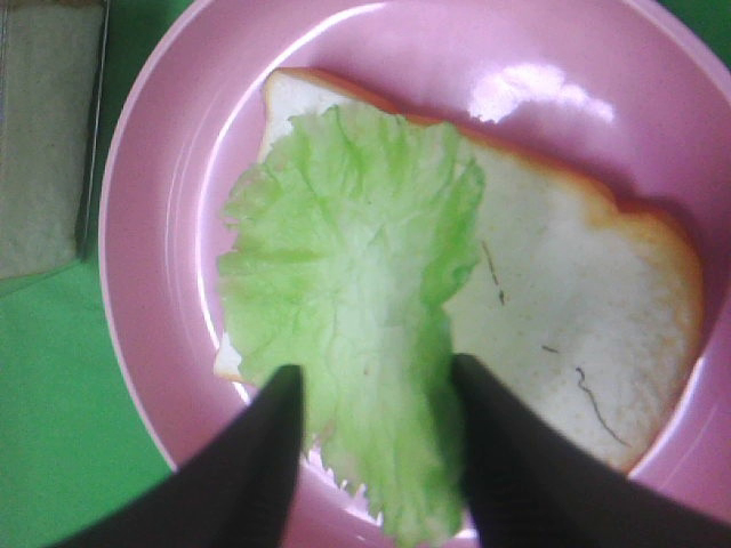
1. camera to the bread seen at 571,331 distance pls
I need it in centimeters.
I'd estimate 14.3 cm.
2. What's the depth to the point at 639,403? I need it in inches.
I'd say 5.6 in.
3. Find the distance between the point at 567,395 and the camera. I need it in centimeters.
Maybe 14.7 cm.
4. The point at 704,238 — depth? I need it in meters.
I'd say 0.138 m.
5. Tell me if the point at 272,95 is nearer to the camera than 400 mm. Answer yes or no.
yes
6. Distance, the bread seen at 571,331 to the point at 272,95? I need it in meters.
About 0.103 m.
